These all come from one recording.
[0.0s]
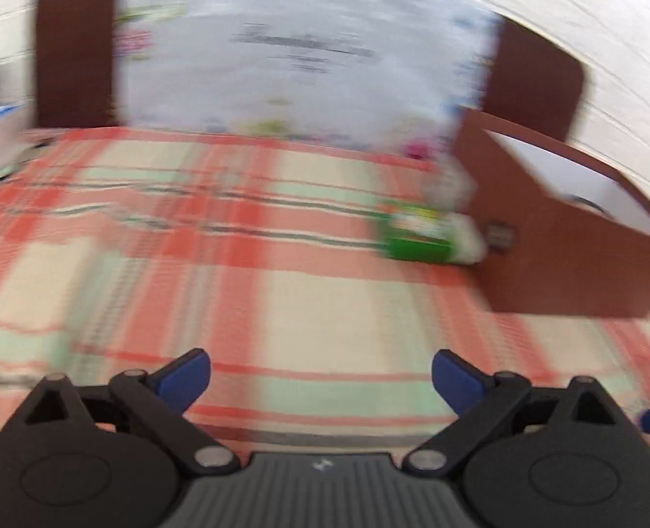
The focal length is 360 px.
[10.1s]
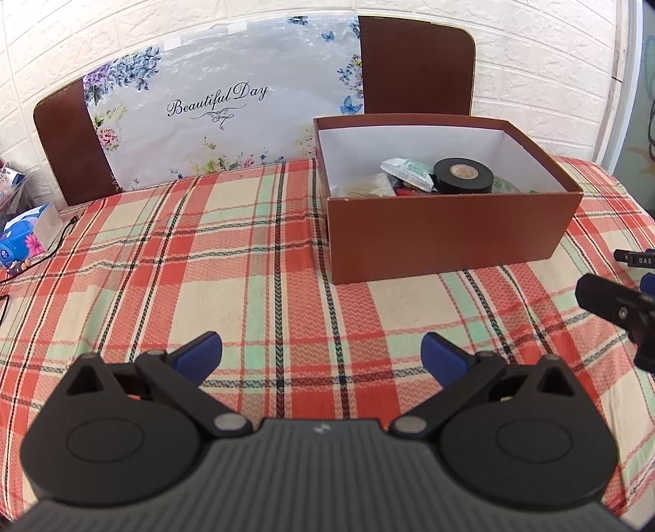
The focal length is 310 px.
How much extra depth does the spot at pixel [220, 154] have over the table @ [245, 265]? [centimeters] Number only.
16.0
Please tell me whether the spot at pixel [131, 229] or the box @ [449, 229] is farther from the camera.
spot at pixel [131, 229]
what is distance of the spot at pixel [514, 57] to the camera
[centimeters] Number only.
39.5
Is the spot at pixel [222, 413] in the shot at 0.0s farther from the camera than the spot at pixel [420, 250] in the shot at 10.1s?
no
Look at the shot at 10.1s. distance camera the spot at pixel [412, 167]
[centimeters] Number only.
34.2
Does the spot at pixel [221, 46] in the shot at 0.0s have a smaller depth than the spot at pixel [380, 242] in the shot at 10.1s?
no
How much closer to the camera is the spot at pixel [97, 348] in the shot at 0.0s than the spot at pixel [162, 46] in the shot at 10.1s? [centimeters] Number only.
17.2
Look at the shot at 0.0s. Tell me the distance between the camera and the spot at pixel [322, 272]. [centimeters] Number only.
25.1
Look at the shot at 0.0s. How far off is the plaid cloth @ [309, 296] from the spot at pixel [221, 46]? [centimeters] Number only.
33.4
